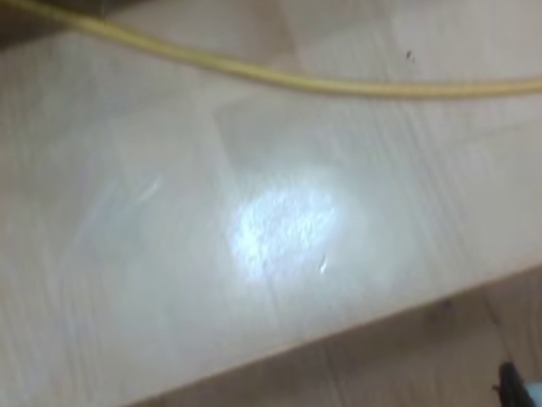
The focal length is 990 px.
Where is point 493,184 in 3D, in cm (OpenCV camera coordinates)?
(9.5, -0.8, 42.8)

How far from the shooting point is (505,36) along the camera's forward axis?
0.439 meters

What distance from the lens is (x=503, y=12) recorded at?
0.440 m

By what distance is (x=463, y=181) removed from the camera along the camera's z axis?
0.428 meters

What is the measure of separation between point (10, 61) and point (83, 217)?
7.6cm

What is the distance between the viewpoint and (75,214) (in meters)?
0.418

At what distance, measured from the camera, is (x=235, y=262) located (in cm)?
42.0

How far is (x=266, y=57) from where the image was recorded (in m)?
0.431

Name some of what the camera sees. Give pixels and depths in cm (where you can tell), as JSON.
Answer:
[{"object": "yellow cable", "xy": [371, 88]}, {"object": "wooden counter", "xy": [178, 240], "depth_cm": 42.0}]

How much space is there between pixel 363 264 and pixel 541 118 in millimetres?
100

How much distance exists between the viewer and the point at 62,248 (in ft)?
1.366

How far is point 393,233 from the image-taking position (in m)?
0.423

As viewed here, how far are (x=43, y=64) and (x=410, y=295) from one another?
0.185 m

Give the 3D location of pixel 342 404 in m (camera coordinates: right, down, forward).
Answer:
(0.082, 0.232, 1.174)

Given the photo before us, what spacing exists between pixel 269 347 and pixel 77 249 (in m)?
0.090
